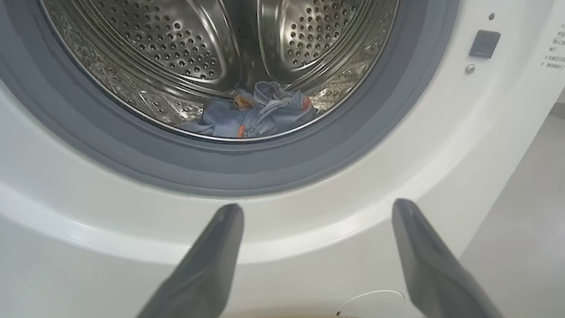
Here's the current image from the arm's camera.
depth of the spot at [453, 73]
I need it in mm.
293
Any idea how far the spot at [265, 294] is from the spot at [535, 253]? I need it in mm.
645
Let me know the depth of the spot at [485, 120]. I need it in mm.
311
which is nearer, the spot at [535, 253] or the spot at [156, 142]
spot at [156, 142]
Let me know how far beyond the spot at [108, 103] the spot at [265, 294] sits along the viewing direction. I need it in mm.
75
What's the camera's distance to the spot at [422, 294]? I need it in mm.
75
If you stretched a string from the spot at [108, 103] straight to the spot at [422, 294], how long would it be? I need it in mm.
343
